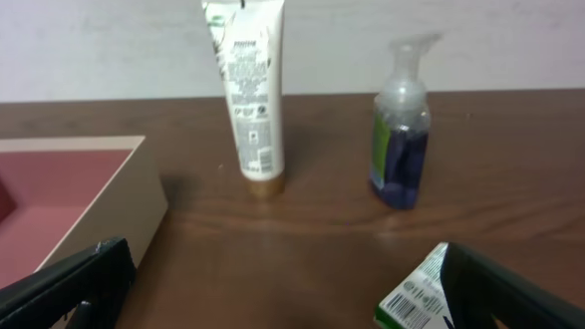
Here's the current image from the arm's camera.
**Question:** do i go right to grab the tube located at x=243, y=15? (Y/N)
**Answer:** N

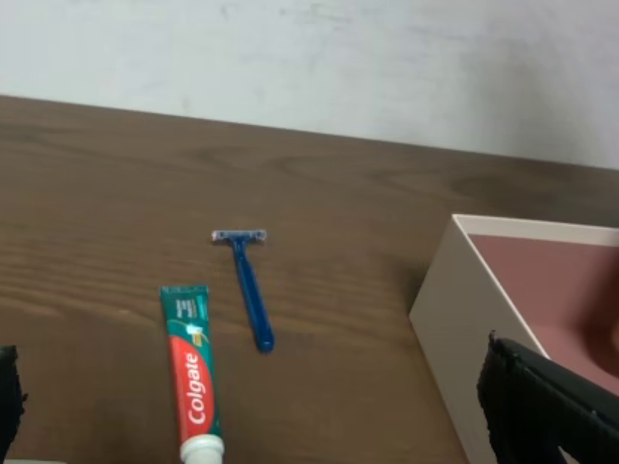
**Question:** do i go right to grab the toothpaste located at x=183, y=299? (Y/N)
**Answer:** N

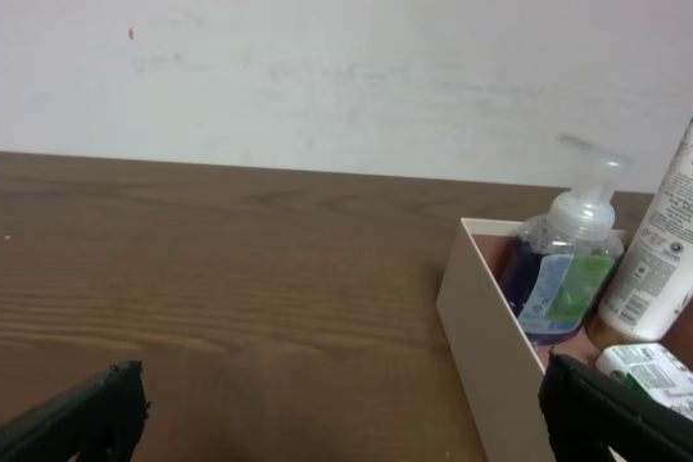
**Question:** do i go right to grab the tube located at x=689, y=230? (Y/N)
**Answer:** Y

